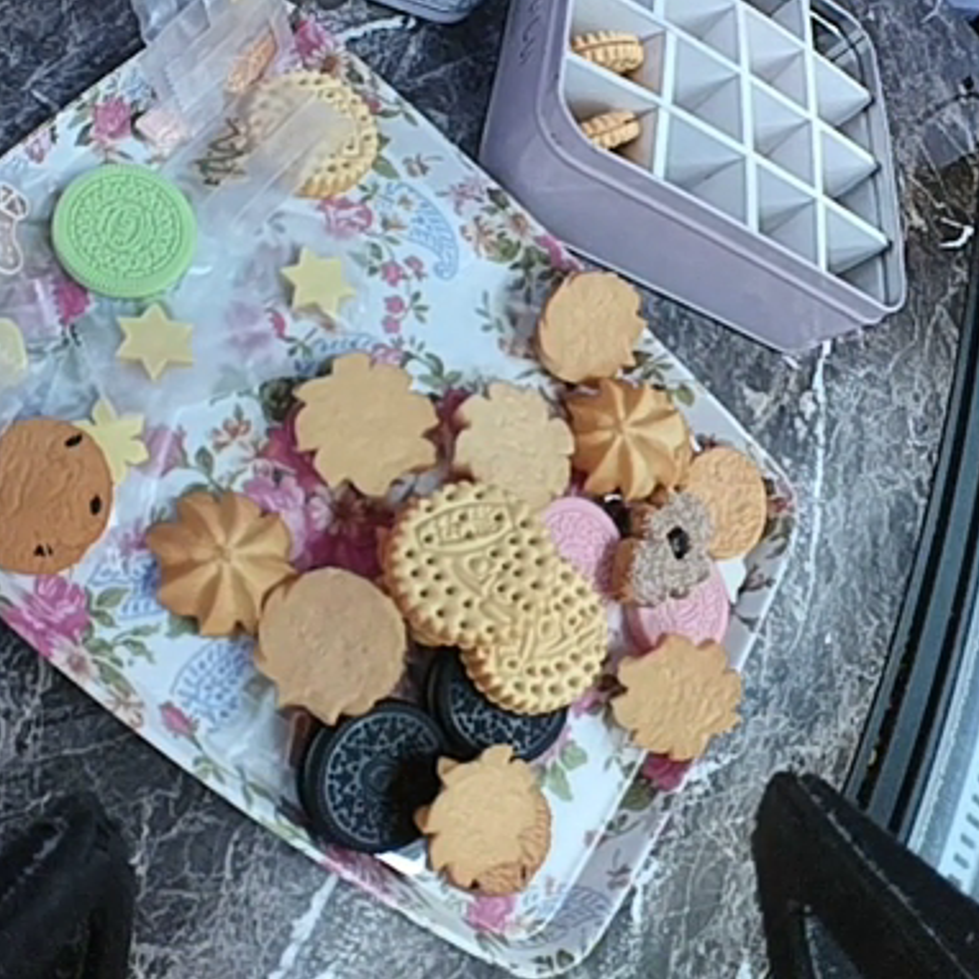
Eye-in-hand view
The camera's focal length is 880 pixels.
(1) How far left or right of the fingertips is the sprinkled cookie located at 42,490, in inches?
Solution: 4.1 left
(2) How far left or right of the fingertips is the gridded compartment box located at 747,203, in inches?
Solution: 4.6 right
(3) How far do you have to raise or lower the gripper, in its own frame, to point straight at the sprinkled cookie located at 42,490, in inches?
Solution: 1.2 down
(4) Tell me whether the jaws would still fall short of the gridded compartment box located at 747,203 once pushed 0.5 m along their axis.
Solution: no
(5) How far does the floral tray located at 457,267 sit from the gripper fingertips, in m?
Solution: 0.233
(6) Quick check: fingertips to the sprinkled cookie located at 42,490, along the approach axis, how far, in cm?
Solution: 12.3
